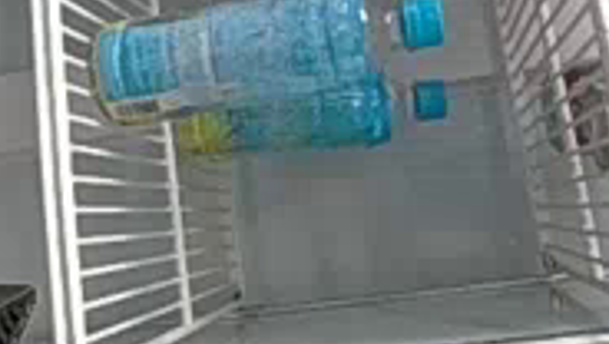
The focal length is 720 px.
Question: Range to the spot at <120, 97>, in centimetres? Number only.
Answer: 42

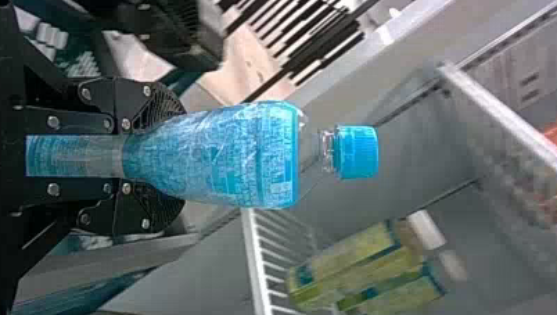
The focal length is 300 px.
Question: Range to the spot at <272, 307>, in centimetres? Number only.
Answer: 31

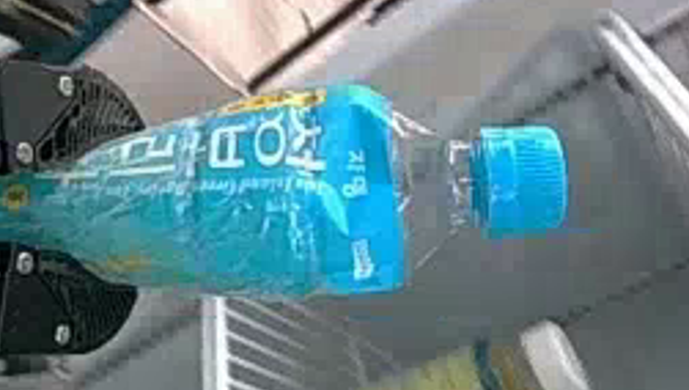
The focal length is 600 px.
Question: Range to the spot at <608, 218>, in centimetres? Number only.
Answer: 47

